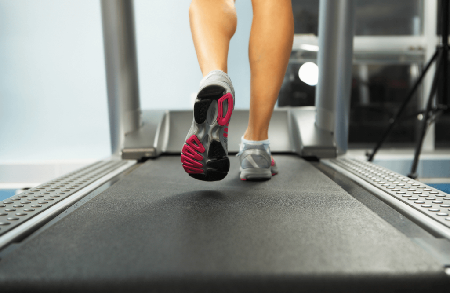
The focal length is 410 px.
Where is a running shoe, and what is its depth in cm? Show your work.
Position in the image: (210, 130)
Opposite edges: (203, 180), (219, 70)
Apparent size = √((219 − 203)² + (180 − 70)²) = 111 px
True size ≈ 28.4 cm
Depth = focal length × true size ÷ apparent size = 410 × 28.4 ÷ 111 = 104.9 cm
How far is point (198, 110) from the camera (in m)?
1.03
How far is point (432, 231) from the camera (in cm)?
90.6
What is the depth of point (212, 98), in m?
1.03
